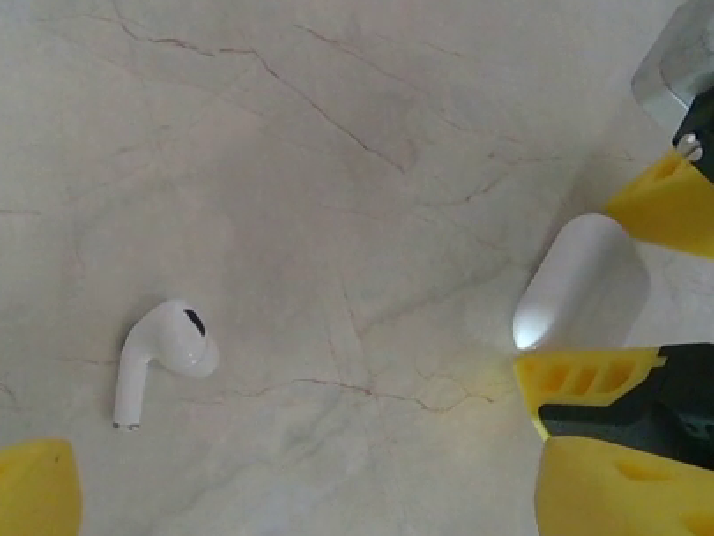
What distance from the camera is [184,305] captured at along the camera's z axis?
0.164 metres

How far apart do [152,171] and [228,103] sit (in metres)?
0.028

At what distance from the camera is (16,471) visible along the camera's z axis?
8.1 cm

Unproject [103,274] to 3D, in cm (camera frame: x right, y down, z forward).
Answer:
(-6.1, 0.1, 16.2)

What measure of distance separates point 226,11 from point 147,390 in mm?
100

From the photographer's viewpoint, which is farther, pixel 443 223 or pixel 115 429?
pixel 443 223

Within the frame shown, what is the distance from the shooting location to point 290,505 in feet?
0.640

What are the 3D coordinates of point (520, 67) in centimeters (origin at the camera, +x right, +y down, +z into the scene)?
(5.7, -7.0, 24.1)

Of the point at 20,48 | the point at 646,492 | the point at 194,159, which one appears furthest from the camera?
the point at 194,159

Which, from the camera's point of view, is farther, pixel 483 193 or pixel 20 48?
pixel 483 193

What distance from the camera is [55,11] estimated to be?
0.152 meters

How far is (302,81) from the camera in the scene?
0.628ft

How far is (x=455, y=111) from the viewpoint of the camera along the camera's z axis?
22.5 centimetres

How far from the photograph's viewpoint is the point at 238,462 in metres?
0.185

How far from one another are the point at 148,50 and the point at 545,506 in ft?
0.441

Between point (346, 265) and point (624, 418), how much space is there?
0.082 m

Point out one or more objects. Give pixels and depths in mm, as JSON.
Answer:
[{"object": "white earbud", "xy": [163, 351], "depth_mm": 166}]

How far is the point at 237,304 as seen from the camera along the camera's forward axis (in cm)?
18.3
